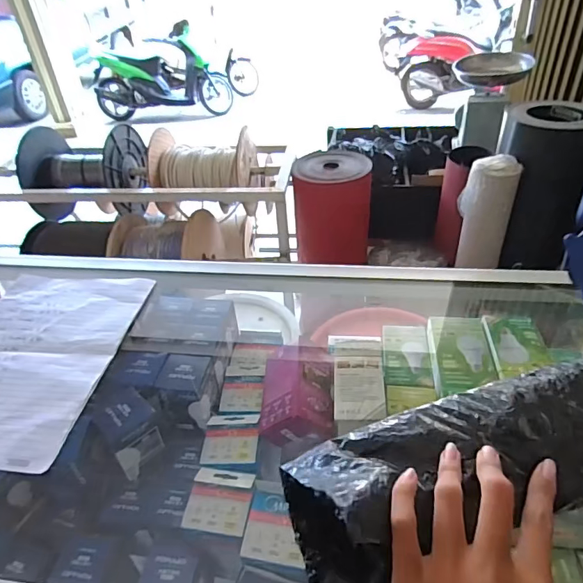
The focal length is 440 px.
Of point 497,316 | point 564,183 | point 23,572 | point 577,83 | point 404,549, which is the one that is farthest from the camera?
point 577,83

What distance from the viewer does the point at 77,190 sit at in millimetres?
1455

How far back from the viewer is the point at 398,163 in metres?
1.608

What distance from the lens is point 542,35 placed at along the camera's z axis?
1899mm

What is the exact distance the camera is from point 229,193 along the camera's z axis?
125.7 centimetres

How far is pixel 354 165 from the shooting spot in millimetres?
1343

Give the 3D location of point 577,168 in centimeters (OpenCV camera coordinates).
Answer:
(74.7, -32.2, 114.5)

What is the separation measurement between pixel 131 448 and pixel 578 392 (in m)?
0.400

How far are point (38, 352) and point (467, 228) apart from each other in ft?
3.686

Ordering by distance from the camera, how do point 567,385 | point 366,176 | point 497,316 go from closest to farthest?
point 567,385 < point 497,316 < point 366,176

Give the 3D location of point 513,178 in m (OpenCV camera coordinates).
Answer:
(0.564, -0.287, 1.115)

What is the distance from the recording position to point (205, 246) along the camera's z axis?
1.347 m

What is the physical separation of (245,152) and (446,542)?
1.218 meters

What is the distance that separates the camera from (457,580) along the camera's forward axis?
201 millimetres

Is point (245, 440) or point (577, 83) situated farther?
point (577, 83)

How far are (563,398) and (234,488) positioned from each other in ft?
1.020

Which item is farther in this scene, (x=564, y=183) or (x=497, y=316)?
(x=564, y=183)

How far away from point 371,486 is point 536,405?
132 millimetres

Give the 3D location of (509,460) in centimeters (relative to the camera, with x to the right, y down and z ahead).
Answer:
(12.9, 10.0, 26.0)

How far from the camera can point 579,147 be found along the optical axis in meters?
1.115

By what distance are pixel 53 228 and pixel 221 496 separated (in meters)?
1.215

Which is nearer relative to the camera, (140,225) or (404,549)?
(404,549)

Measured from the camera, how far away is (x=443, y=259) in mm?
1456
